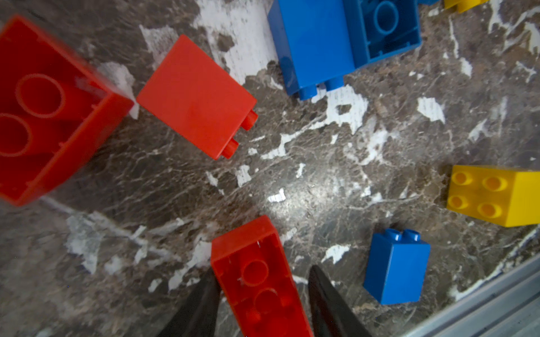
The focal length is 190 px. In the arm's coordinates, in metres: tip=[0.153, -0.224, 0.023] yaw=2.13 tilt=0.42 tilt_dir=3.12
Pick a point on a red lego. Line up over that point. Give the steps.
Red lego: pixel (250, 266)
Going straight down, the gripper lands at: (261, 277)
Offset right in the picture ≈ -0.005 m
Offset up in the picture ≈ 0.007 m
Picture right, in the arm's axes = (cos(yaw), sin(yaw)) = (cos(2.13), sin(2.13)) = (-0.531, 0.848)
Picture up, in the arm's axes = (-sin(yaw), cos(yaw)) = (-0.848, -0.531)
Move = offset right · picture right + offset up · picture up = -0.005 · (-0.531, 0.848) + 0.007 · (-0.848, -0.531) = (-0.003, -0.008) m
New position = tip + move = (0.153, -0.224) + (-0.003, -0.008) = (0.150, -0.232) m
Distance to move = √((-0.003)² + (-0.008)²) = 0.009 m
Already lined up (within 0.02 m)? 0.009 < 0.02, so yes
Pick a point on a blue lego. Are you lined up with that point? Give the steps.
Blue lego: pixel (400, 253)
Going straight down, the gripper lands at: (261, 277)
Offset right in the picture ≈ 0.090 m
Offset up in the picture ≈ -0.002 m
Picture right, in the arm's axes = (cos(yaw), sin(yaw)) = (cos(2.13), sin(2.13)) = (-0.531, 0.848)
Picture up, in the arm's axes = (-sin(yaw), cos(yaw)) = (-0.848, -0.531)
Move = offset right · picture right + offset up · picture up = 0.090 · (-0.531, 0.848) + (-0.002) · (-0.848, -0.531) = (-0.046, 0.077) m
New position = tip + move = (0.153, -0.224) + (-0.046, 0.077) = (0.107, -0.147) m
Distance to move = √((-0.046)² + 0.077²) = 0.090 m
Lined up (within 0.02 m)? 0.090 ≥ 0.02, so no
